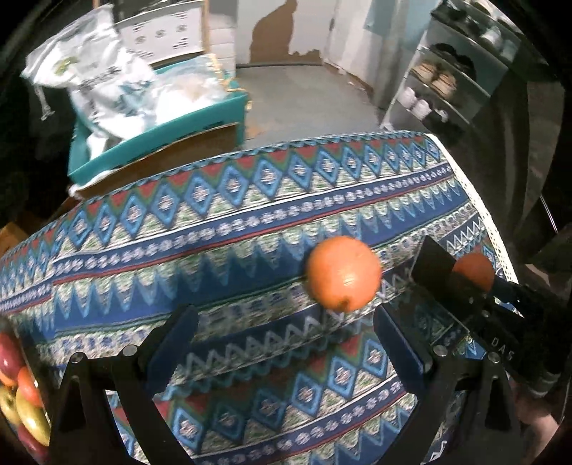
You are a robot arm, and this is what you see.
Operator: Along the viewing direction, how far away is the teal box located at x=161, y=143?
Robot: 297 millimetres
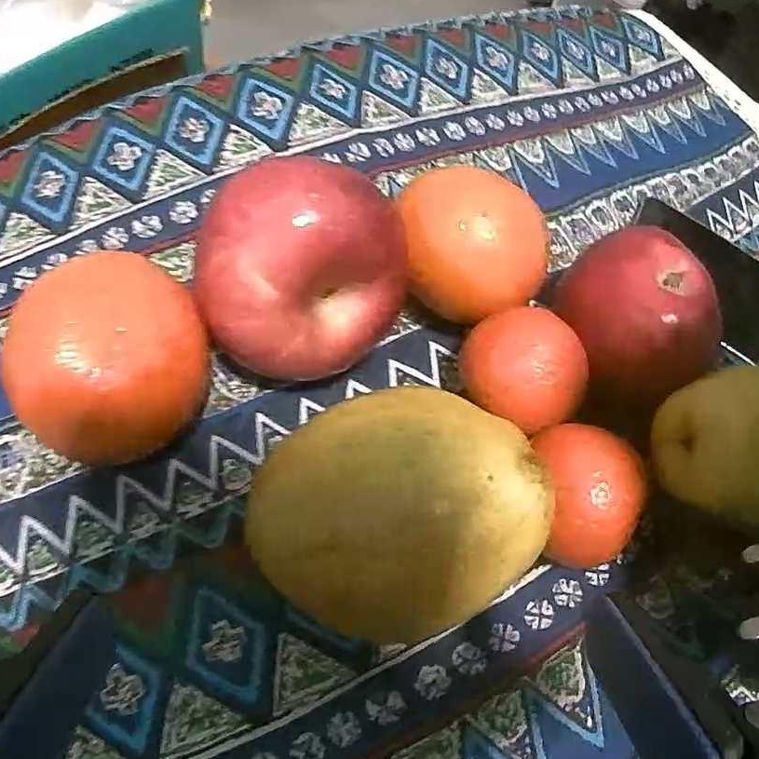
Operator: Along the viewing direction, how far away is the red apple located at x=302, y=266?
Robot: 155 millimetres
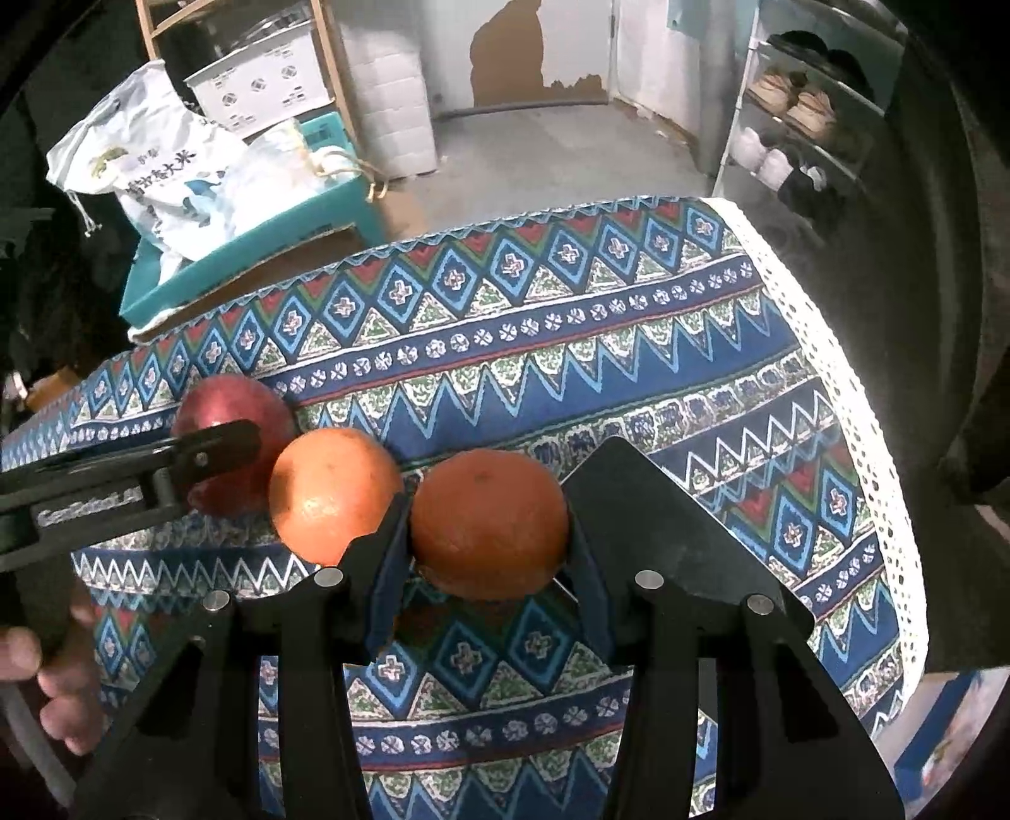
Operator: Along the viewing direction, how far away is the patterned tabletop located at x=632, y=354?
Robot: 210 millimetres
